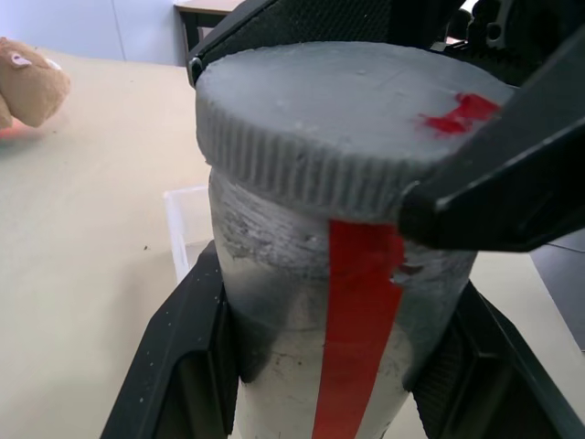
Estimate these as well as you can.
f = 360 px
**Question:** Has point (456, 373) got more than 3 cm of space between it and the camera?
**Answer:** Yes

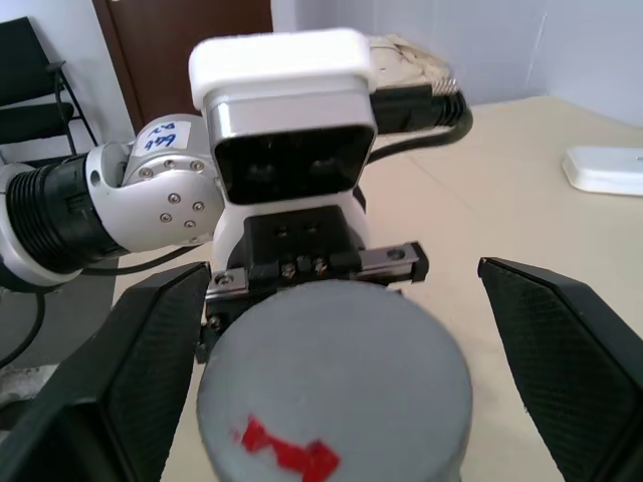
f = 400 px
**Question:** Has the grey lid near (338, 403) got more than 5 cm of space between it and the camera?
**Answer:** Yes

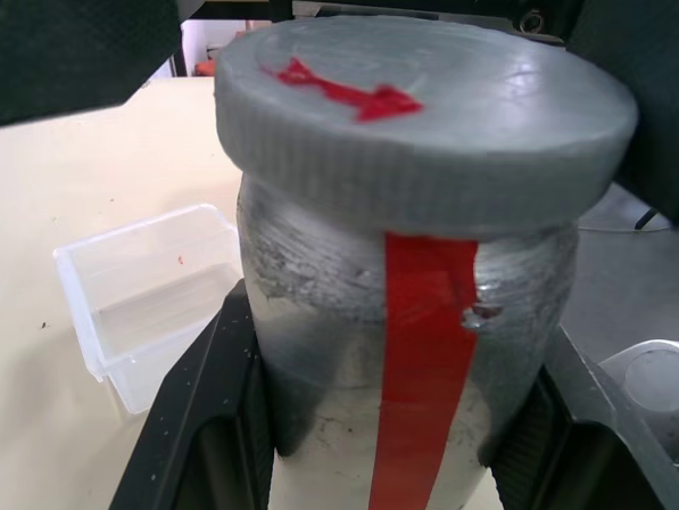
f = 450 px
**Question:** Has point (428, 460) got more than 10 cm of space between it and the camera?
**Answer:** No

